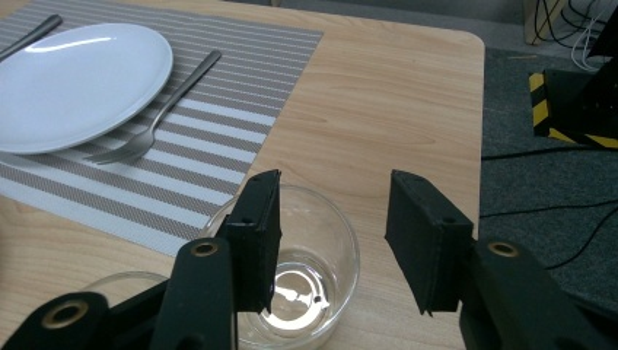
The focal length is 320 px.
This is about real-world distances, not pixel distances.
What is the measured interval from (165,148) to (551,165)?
1.107 m

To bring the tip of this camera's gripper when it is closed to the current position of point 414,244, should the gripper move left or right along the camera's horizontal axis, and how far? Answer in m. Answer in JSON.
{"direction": "right", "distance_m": 0.019}

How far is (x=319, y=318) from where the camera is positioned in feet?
0.639

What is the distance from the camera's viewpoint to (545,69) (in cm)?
120.0

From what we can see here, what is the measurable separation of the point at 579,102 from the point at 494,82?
0.269 m

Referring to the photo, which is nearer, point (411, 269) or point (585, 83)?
point (411, 269)

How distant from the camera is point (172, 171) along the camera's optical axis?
27.2 centimetres

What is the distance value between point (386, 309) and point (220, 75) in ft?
0.923

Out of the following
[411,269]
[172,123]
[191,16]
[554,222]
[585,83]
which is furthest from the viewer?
[585,83]

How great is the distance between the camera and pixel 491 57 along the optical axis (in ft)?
4.118

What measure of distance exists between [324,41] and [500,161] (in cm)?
85.6

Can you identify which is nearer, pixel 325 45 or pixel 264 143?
pixel 264 143

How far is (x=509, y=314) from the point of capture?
51mm

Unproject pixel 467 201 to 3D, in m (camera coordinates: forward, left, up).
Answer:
(0.241, -0.121, -0.021)

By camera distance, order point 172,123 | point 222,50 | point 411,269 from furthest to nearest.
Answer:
point 222,50 → point 172,123 → point 411,269

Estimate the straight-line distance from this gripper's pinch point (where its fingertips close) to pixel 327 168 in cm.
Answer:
15.3

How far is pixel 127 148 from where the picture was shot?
285mm

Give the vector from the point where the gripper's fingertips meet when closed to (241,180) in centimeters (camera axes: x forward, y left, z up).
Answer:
(15.1, 6.4, 0.2)

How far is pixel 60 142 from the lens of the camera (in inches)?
10.85

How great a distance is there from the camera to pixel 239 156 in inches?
10.92

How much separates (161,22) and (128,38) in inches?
2.43

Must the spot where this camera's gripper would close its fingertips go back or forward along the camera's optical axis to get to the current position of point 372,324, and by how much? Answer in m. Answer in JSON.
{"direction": "forward", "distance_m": 0.084}

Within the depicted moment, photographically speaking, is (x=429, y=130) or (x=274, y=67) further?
(x=274, y=67)

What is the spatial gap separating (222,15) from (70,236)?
0.318m

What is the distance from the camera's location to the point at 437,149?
0.270 meters

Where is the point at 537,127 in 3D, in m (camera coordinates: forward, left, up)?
(1.041, -0.760, 0.156)

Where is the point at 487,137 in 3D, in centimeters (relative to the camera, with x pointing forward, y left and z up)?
(103.7, -59.1, 12.1)
